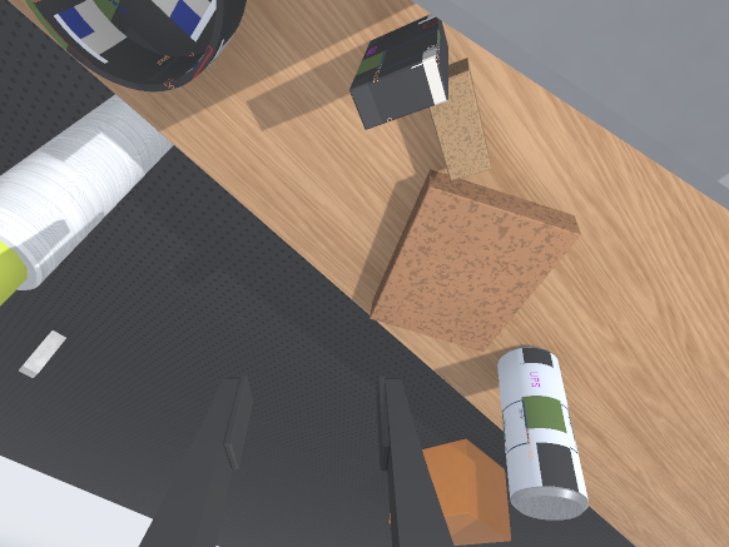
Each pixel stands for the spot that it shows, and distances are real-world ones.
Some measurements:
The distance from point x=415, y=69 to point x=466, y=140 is 8.2 centimeters.
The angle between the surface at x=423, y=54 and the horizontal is 89 deg.
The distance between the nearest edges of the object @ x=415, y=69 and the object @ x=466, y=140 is 0.8 centimeters.
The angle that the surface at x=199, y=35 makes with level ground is 0 deg.
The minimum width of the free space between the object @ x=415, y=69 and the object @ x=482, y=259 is 6.6 centimeters.
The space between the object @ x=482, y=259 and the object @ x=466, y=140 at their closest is 0.7 centimeters.
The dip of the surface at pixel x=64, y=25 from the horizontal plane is 89 deg.
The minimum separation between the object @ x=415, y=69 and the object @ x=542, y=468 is 25.8 centimeters.
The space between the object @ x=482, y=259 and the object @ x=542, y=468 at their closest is 3.2 centimeters.
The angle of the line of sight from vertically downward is 42 deg.
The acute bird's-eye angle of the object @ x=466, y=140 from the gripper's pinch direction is 66 deg.
